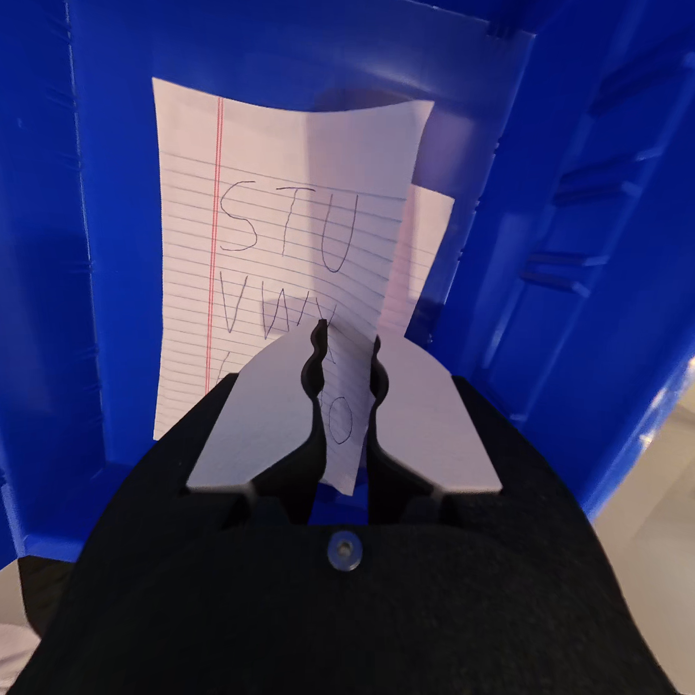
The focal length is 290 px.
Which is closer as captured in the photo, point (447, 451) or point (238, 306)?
point (447, 451)

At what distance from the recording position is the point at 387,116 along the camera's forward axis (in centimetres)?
11.7

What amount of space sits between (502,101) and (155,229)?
166mm

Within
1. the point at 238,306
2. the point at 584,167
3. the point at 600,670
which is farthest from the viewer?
the point at 238,306

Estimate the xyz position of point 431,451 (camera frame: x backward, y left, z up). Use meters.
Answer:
(-0.070, -0.020, -0.025)

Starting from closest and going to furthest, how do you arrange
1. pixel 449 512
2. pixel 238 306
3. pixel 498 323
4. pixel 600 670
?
1. pixel 600 670
2. pixel 449 512
3. pixel 498 323
4. pixel 238 306

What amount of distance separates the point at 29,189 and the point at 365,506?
0.787 feet

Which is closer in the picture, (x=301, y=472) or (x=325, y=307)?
(x=301, y=472)

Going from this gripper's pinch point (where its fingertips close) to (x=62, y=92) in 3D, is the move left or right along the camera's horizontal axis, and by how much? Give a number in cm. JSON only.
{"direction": "left", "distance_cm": 11.7}

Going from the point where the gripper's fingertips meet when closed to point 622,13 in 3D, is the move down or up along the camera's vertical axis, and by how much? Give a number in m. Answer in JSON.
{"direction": "up", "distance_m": 0.080}

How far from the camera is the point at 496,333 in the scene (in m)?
0.108

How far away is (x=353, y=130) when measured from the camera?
0.124 metres

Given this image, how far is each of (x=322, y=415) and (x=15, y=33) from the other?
19.3 centimetres

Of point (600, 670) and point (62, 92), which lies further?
point (62, 92)

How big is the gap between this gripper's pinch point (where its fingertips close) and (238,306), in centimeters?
6.0

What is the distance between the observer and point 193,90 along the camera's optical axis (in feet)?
0.403

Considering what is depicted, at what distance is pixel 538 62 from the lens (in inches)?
4.34

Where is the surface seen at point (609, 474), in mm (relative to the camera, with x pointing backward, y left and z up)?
(-65, -58, -28)

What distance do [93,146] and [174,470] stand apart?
0.508 ft

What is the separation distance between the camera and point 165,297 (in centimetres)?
15.4

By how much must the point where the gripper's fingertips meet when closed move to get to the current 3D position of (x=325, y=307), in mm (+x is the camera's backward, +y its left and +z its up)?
(-8, 11, 10)

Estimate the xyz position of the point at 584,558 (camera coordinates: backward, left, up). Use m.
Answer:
(-0.052, -0.042, -0.037)

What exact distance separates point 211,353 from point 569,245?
16.5 centimetres

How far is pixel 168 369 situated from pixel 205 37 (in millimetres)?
154

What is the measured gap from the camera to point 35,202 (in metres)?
0.120

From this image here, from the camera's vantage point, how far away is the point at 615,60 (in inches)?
3.09

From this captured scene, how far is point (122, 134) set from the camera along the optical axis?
12.9cm
